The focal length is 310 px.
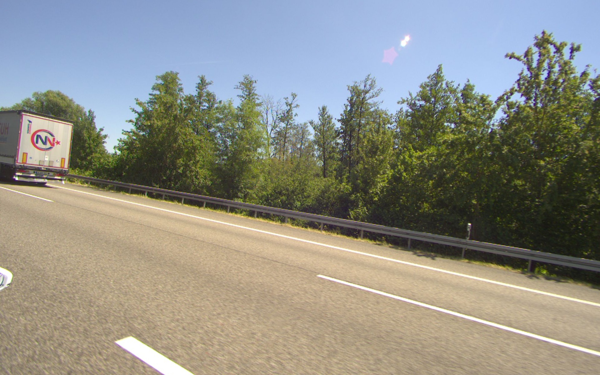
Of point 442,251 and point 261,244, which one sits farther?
point 442,251

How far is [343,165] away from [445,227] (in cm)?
3430

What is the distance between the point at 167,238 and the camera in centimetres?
773

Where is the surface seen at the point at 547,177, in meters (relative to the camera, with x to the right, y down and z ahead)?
(11.24, -0.83, 14.05)

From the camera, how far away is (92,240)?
21.4 ft

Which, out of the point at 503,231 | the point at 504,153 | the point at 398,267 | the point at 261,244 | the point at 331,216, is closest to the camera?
the point at 398,267

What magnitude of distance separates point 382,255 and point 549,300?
4.14 meters

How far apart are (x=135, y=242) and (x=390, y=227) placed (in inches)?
453

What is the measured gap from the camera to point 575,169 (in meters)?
11.7

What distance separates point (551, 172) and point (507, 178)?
62.1 inches

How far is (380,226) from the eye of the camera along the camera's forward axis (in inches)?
599

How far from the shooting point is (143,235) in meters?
7.83

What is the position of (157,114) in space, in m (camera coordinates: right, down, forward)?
(-11.80, -6.38, 25.26)

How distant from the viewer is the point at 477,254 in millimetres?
12960

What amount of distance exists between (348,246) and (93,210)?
9313 millimetres

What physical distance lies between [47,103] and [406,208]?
2880 inches

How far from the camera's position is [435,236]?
11613 mm

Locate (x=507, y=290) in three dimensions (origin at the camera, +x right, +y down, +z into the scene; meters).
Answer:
(4.73, 2.09, 7.08)

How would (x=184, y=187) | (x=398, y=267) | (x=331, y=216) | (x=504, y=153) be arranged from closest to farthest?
(x=398, y=267), (x=504, y=153), (x=331, y=216), (x=184, y=187)

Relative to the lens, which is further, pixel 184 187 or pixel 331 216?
pixel 184 187

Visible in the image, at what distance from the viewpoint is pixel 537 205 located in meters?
12.3

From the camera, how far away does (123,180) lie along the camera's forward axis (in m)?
28.0

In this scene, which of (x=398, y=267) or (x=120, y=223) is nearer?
(x=398, y=267)
